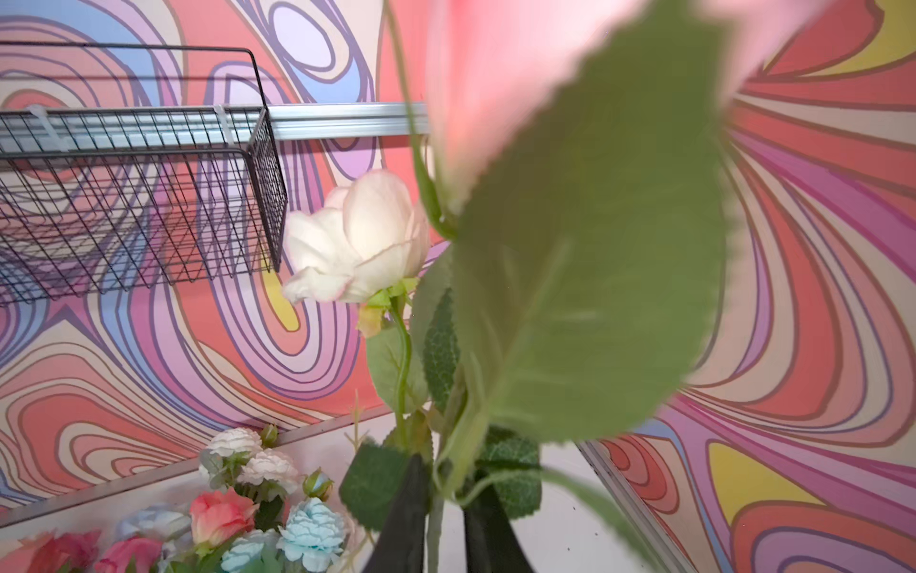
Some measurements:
If you were aiming the camera, would you swing it right or left to put the cream-white bloom at (272,466) dead centre?
=> left
Would the horizontal pixel coordinate of the centre be larger than that of the pale blue bloom at (313,540)?
=> yes
Would at least one of these be false in the camera view: 'the cream-white bloom at (272,466) is left of the gripper', 'the gripper is right of the cream-white bloom at (272,466)'?
=> no
